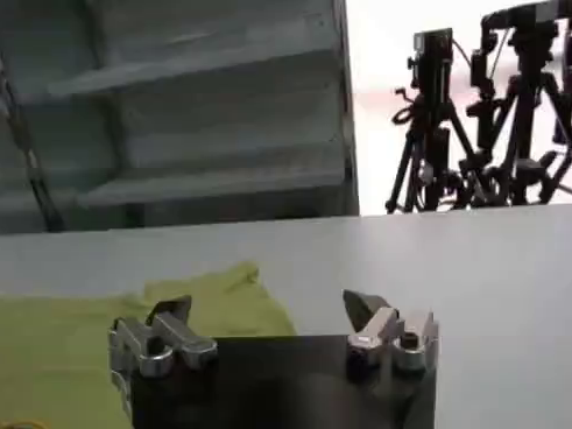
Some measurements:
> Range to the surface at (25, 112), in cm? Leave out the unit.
115
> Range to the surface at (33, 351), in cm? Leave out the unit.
41
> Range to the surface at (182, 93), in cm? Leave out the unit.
145
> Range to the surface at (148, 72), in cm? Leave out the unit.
109
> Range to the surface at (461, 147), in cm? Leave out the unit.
122
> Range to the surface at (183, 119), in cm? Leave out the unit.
149
